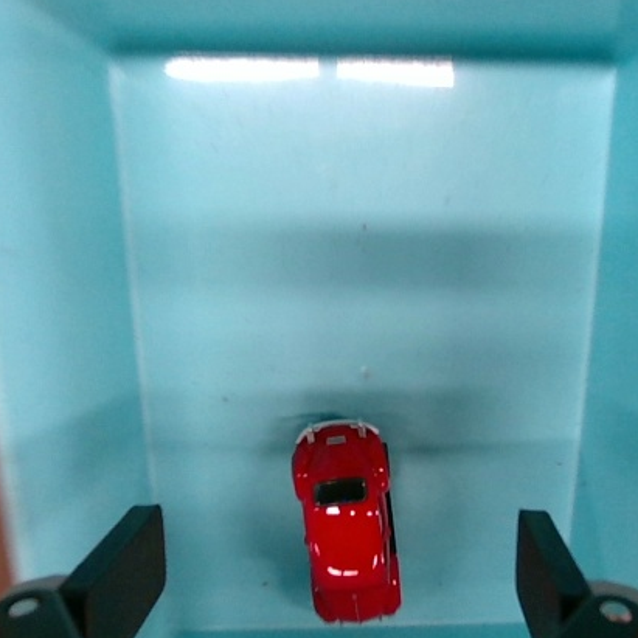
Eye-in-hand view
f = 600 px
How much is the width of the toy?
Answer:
4.0 cm.
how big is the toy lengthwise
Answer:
9.5 cm.
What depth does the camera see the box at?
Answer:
21.0 cm.
